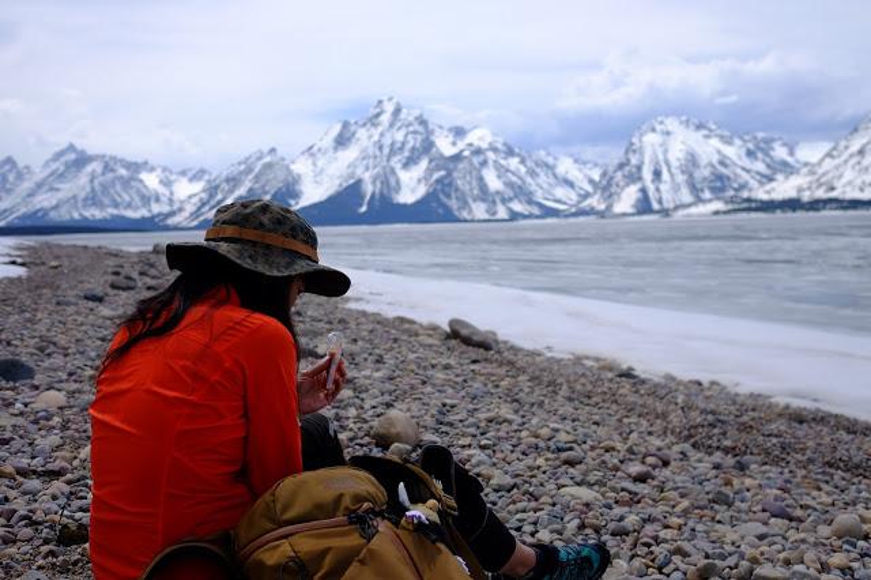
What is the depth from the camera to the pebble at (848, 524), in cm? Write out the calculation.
Edge pixels: (830, 526), (864, 526)
Real span parallel to the image plane ~ 26.8 cm
Apparent span = 864 - 830 = 34 px
Focal length ~ 780 px
Depth = focal length * real span / apparent span = 780 * 26.8 / 34 = 614.8 cm
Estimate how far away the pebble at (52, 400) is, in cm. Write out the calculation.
Edge pixels: (34, 399), (67, 399)
Real span parallel to the image plane ~ 35.0 cm
Apparent span = 67 - 34 = 33 px
Depth = focal length * real span / apparent span = 780 * 35.0 / 33 = 827.3 cm
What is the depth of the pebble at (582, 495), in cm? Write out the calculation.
Edge pixels: (559, 489), (602, 499)
Real span parallel to the image plane ~ 37.0 cm
Apparent span = sqrt((602 - 559)**2 + (499 - 489)**2) = 44 px
Depth = focal length * real span / apparent span = 780 * 37.0 / 44 = 655.9 cm
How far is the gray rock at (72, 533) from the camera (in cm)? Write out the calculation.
Edge pixels: (57, 534), (88, 534)
Real span parallel to the image plane ~ 20.1 cm
Apparent span = 88 - 57 = 31 px
Depth = focal length * real span / apparent span = 780 * 20.1 / 31 = 505.7 cm
